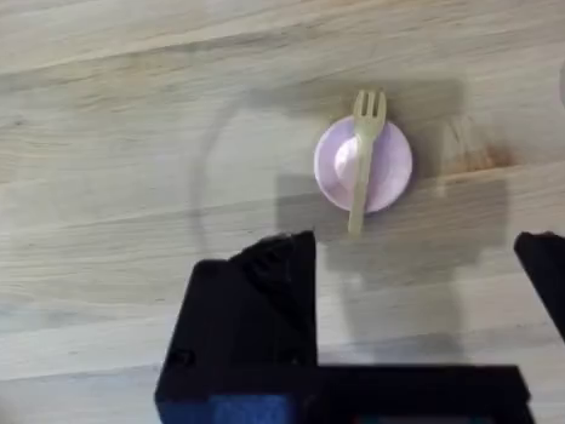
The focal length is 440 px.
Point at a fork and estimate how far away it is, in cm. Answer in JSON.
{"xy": [370, 109], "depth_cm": 34.5}
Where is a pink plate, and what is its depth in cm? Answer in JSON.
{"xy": [335, 152], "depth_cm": 36.3}
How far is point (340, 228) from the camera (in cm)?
37.9
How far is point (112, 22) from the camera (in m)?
0.37
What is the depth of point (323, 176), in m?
0.36
